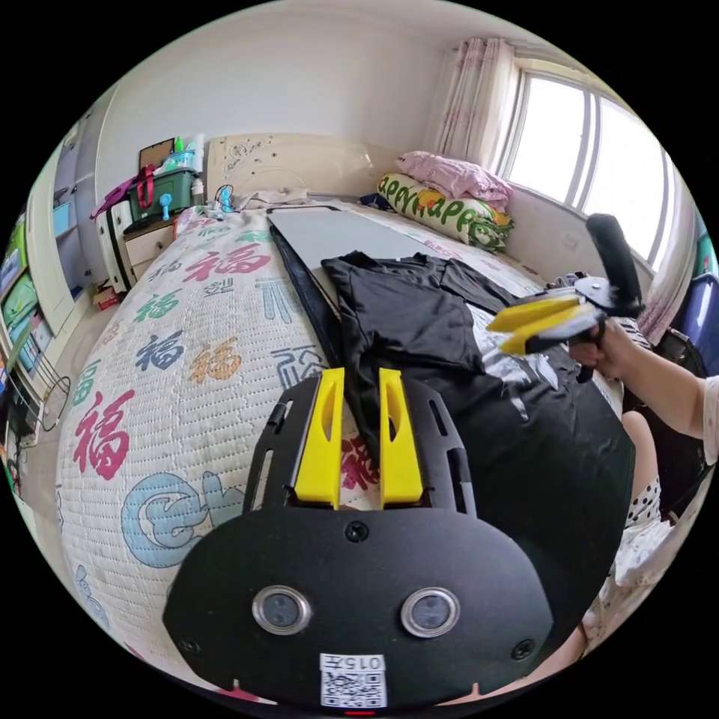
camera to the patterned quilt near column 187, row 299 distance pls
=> 43 centimeters
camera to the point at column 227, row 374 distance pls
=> 30 centimeters
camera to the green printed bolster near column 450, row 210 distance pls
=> 143 centimeters
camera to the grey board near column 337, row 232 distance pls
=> 88 centimeters
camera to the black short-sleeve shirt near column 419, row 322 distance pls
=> 43 centimeters
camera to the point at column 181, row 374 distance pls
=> 28 centimeters
